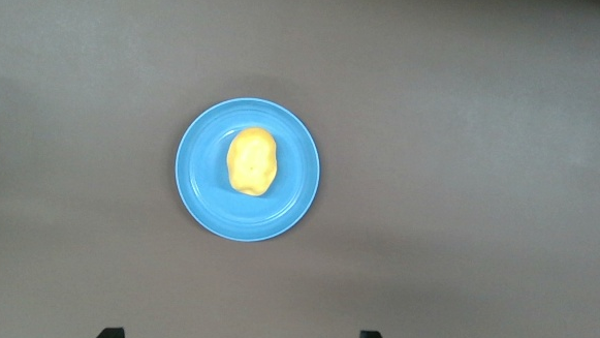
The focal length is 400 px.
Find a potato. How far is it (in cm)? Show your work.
Location: (251, 161)
Opposite edges: (251, 127), (251, 194)
Apparent span = 194 - 127 = 67 px
Real span ~ 8.9 cm
Distance from the camera = focal length * real span / apparent span = 400 * 8.9 / 67 = 53.1 cm
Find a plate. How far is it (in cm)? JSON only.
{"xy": [198, 166], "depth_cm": 56.3}
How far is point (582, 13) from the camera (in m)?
0.566
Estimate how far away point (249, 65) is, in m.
0.558
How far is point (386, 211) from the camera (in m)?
0.594
